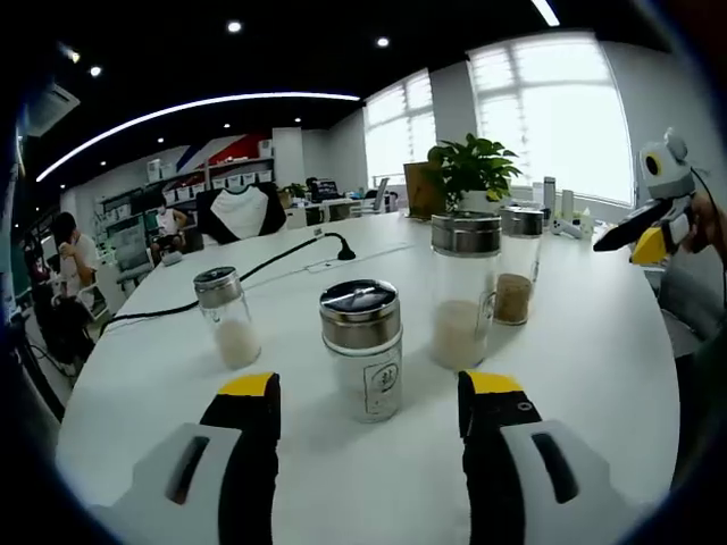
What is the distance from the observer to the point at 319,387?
17.0 cm

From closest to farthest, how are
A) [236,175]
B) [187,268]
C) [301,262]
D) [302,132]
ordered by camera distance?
1. [301,262]
2. [187,268]
3. [236,175]
4. [302,132]

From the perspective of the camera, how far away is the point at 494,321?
23.7cm

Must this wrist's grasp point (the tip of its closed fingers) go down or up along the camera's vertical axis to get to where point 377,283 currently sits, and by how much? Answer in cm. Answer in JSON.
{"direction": "up", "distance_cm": 4.3}

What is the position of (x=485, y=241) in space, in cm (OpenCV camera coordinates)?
(7.5, -1.9, 14.2)

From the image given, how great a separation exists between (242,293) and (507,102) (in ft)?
9.436

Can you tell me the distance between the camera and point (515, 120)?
5.904 ft

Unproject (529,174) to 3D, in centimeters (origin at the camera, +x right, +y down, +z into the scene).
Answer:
(162.0, -97.3, 189.8)

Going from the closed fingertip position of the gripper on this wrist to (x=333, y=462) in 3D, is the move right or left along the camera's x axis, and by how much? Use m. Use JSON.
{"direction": "left", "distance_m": 0.020}

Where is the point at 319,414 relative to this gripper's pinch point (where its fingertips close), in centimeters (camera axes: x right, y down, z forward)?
(-3.4, 5.2, 1.9)

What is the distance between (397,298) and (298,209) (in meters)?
2.782

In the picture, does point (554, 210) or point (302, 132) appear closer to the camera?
point (554, 210)

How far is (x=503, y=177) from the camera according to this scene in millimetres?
800

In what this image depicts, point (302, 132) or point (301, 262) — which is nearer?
point (301, 262)

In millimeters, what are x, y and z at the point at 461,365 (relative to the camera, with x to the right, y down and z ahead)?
(74, 78, 174)

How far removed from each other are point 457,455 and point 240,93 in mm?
4005

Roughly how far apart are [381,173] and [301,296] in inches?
158.47

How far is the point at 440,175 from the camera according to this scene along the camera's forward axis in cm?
87.9

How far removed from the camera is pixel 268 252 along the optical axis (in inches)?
24.49

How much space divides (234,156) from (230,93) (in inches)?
68.95

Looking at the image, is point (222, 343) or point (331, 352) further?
point (222, 343)

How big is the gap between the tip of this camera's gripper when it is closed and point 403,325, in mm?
134

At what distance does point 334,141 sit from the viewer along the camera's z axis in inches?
193.73

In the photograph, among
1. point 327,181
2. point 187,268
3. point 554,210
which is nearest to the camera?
point 187,268

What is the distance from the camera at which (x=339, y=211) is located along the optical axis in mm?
3586

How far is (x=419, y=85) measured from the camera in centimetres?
263.8

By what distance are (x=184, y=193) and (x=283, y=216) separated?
13.622 feet
